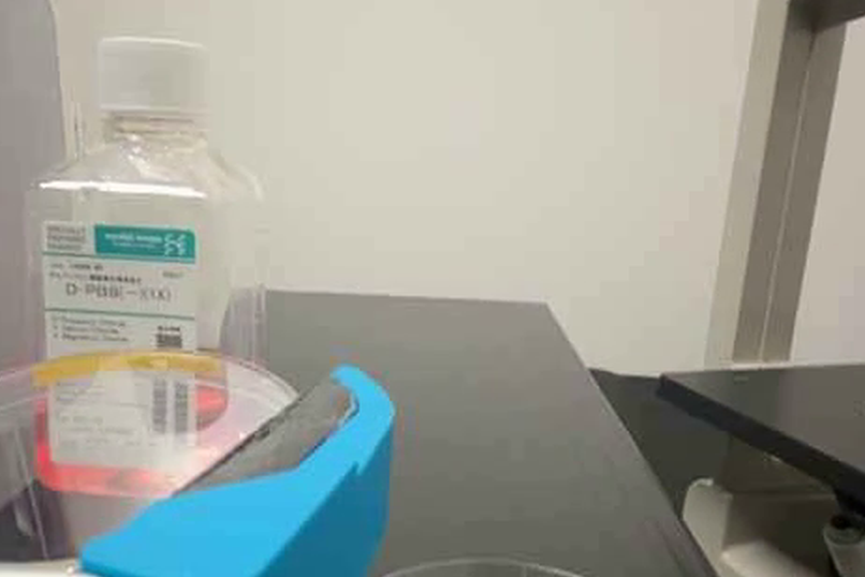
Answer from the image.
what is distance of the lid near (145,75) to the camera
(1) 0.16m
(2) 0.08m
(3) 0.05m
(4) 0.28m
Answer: 4
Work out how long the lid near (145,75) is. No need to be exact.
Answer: 0.04m
